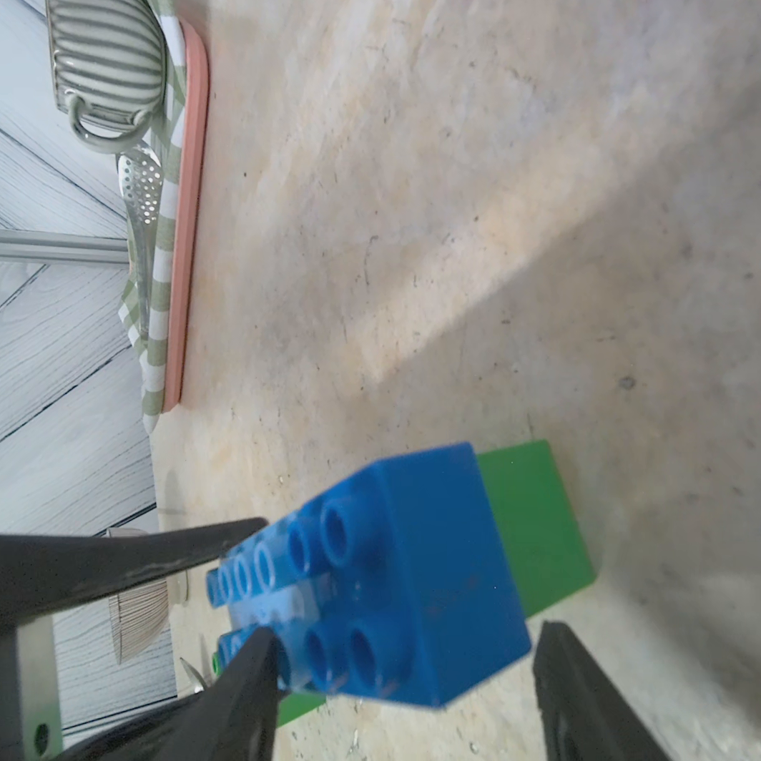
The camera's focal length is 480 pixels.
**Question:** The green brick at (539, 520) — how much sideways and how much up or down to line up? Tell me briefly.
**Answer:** The offset is 2.6 cm to the right and 1.3 cm up.

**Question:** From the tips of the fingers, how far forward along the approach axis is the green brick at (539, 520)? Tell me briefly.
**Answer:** 1.5 cm or so.

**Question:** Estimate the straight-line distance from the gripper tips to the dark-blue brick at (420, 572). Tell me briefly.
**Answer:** Around 3.3 cm to the dark-blue brick at (420, 572).

